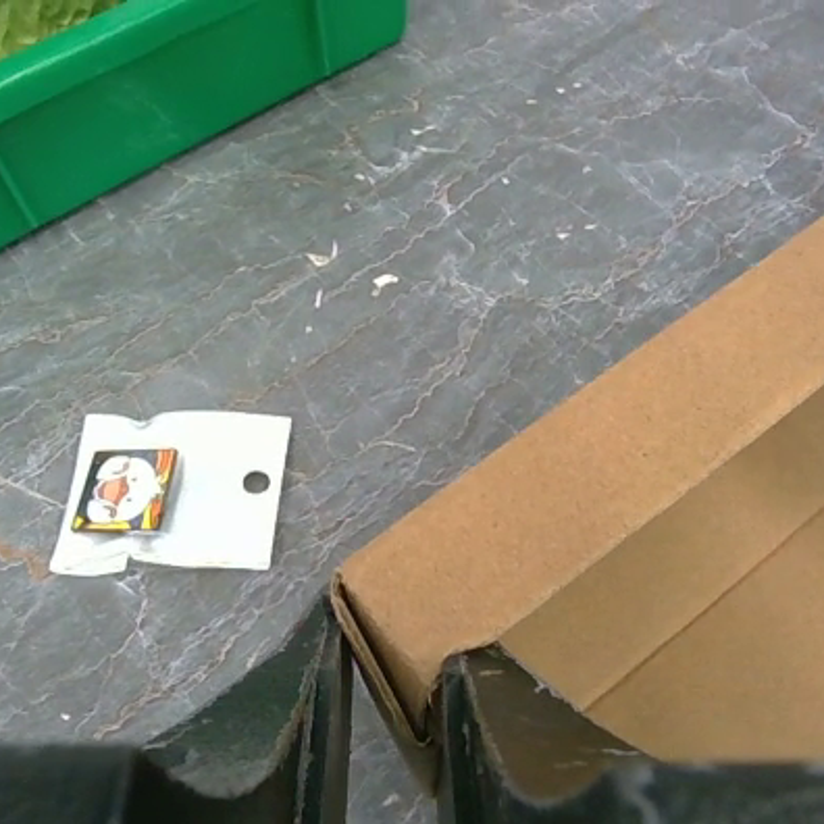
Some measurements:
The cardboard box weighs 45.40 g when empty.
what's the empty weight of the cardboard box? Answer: 45.40 g
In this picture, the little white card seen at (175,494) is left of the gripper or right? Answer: That's left.
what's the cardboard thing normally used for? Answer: packing or holding items
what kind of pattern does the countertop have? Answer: It has a marbled pattern with thin pale and brownish veins running across grey.
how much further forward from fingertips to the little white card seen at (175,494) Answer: I'd say 7.1 centimetres.
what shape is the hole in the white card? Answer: The hole is round.
